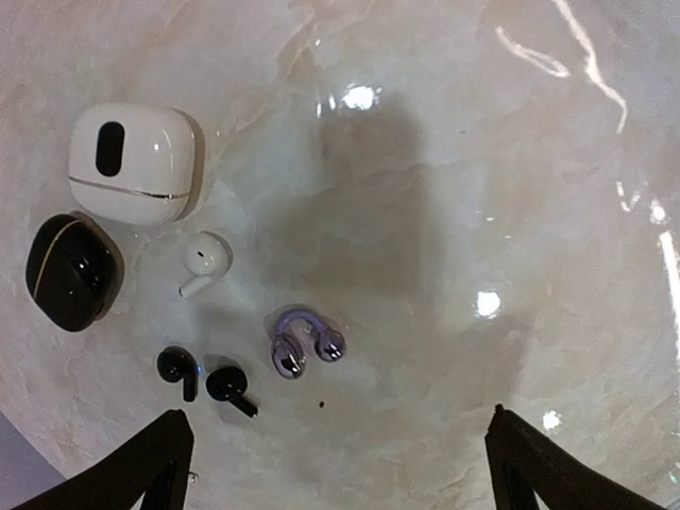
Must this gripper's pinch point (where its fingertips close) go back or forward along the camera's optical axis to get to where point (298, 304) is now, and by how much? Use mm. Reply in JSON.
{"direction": "forward", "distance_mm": 50}

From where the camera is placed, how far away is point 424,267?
0.13 metres

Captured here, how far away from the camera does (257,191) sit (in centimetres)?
12.9

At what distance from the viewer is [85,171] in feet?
0.35

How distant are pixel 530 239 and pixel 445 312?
0.04m

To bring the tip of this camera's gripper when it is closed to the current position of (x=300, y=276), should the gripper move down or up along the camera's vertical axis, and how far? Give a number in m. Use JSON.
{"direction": "up", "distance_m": 0.042}

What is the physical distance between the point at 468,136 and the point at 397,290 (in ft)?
0.21

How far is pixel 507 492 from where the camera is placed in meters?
0.08

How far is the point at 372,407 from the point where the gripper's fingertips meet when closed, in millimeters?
70

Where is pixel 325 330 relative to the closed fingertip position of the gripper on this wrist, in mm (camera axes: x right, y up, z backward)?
(-5, 20, -48)

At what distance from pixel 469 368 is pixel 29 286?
0.678ft

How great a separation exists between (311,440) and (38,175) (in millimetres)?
193

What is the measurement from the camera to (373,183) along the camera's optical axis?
126mm

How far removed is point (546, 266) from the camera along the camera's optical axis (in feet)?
0.43

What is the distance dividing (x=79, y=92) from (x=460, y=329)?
0.637 ft

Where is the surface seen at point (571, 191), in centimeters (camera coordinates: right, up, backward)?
(9.1, 2.2, -12.0)

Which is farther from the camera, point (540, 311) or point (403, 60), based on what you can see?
point (540, 311)

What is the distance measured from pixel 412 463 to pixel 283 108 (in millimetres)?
183

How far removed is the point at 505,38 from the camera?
10.5 cm

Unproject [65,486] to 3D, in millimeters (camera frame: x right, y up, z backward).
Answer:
(-56, -49, -48)

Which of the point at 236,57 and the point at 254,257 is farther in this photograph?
the point at 254,257

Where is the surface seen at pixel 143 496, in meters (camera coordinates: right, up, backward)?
(-0.053, -0.068, -0.073)

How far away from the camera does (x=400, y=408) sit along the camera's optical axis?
0.16 metres

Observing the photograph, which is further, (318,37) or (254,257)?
(254,257)

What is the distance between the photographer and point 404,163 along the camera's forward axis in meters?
0.12
